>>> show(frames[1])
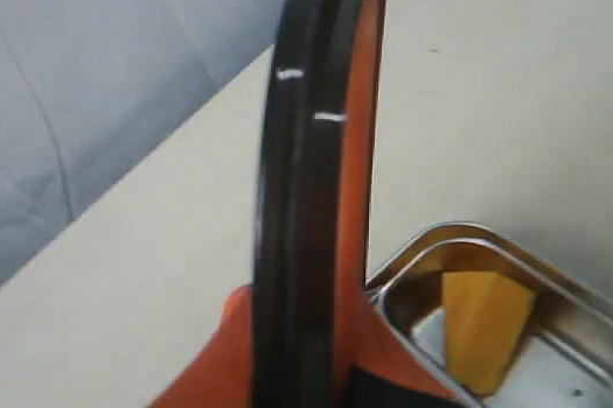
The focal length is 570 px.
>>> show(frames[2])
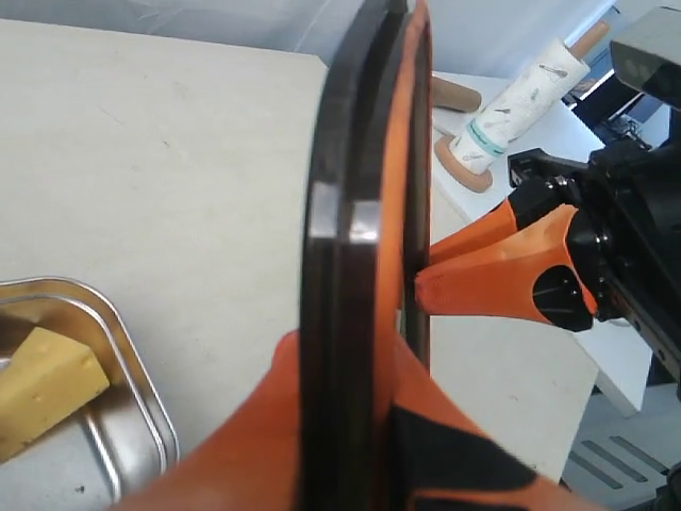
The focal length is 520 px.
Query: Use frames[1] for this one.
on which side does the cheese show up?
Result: Right
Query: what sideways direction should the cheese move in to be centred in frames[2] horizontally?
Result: Right
